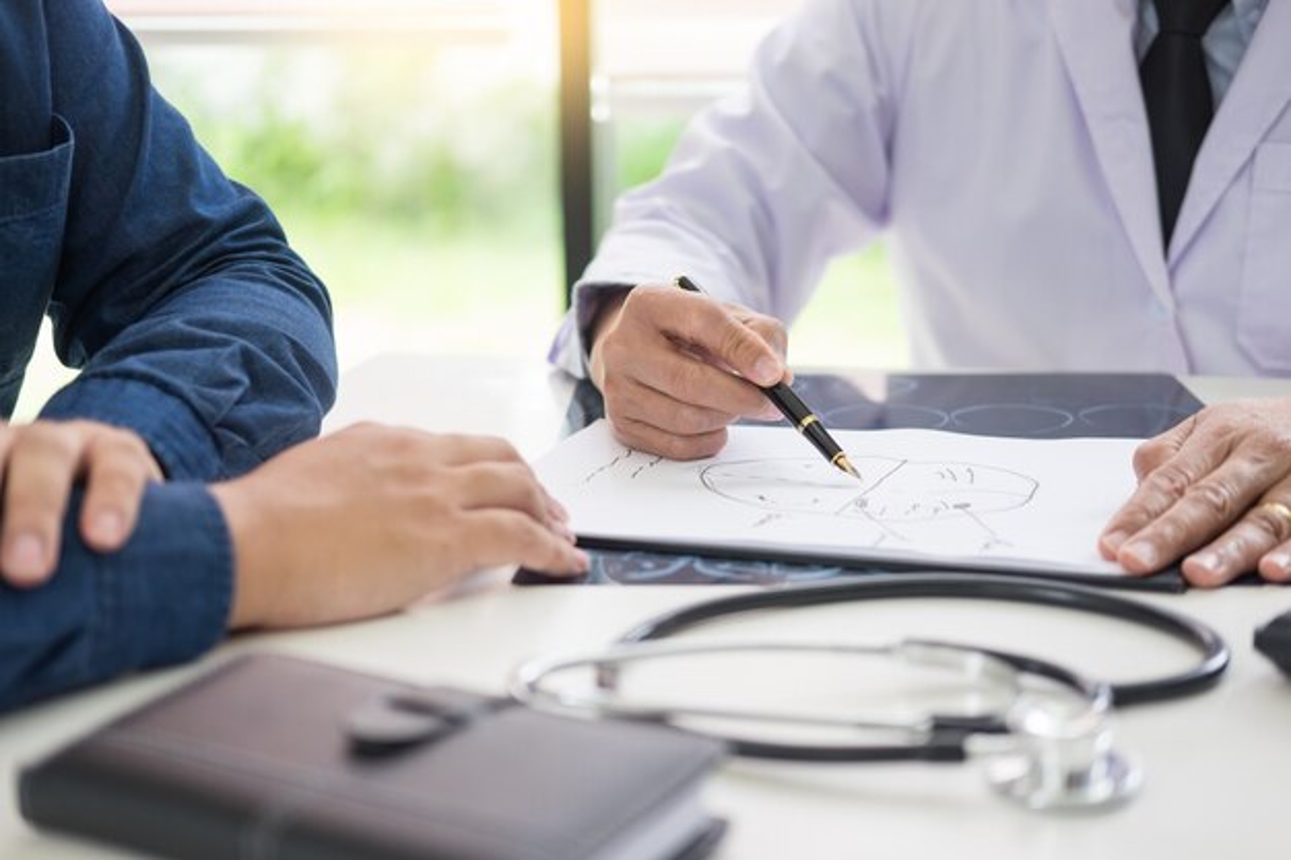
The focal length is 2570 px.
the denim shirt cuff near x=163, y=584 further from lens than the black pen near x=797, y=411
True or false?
False.
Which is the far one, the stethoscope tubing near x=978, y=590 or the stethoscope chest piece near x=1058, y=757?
The stethoscope tubing.
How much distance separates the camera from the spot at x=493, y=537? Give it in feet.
4.0 feet.
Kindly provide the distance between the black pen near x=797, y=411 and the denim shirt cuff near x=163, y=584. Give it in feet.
1.5 feet.
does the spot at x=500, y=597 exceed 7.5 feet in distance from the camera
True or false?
False.
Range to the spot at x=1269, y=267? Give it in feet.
6.2 feet.
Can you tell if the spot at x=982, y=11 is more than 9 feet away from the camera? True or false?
False.
